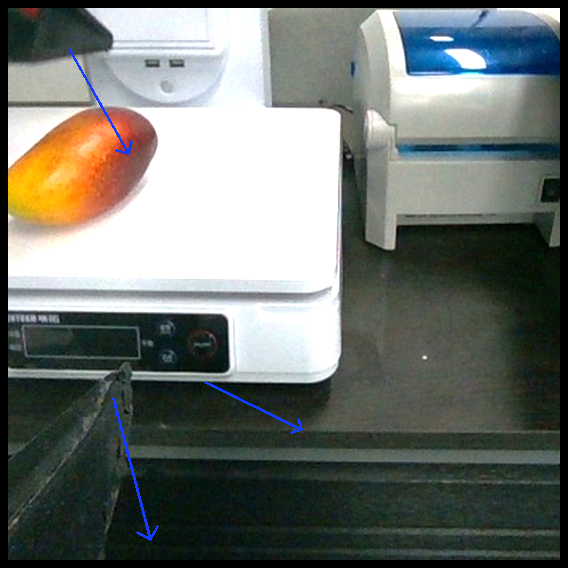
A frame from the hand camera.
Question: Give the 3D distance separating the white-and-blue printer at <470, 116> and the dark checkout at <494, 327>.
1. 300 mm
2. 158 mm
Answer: 2

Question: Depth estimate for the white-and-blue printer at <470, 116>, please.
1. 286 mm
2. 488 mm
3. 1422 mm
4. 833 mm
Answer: 2

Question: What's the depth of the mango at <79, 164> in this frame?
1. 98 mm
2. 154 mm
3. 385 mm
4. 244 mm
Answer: 3

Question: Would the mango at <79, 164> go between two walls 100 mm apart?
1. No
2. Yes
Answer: 2

